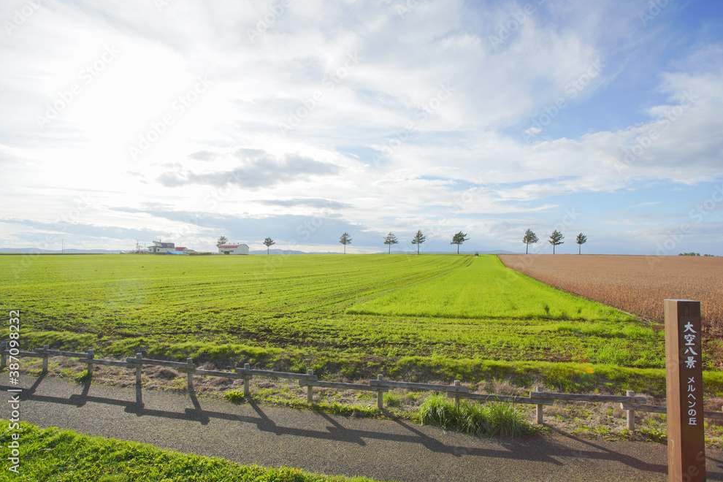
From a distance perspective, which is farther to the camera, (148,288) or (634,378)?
(148,288)

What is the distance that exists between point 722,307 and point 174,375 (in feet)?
103

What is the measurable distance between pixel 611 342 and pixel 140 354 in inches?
851

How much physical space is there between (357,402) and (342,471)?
12.2 ft

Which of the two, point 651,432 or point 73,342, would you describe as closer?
point 651,432

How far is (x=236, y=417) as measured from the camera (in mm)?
9582

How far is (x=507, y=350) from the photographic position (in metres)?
16.7

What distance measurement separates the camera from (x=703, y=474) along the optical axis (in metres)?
5.70

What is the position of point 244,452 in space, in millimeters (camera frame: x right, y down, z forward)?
(-2688, 4868, 7867)

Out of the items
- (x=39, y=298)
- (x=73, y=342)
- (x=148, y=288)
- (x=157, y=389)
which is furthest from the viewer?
(x=148, y=288)

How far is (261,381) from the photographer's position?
12747 mm

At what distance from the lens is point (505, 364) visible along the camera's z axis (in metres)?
14.0

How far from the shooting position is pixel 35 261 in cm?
7815

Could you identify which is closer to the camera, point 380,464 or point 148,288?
point 380,464

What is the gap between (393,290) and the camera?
37854 mm

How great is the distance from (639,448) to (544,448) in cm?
232

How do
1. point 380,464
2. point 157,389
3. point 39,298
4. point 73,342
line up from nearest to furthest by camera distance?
point 380,464, point 157,389, point 73,342, point 39,298

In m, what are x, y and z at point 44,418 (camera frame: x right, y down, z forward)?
(-8.56, 4.80, 9.28)

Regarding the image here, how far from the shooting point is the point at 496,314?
24951mm

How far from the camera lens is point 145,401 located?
417 inches

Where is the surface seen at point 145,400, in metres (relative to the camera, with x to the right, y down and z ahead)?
(-6.69, 4.97, 10.65)

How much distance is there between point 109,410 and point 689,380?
13680mm

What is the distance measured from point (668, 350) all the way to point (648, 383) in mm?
9694
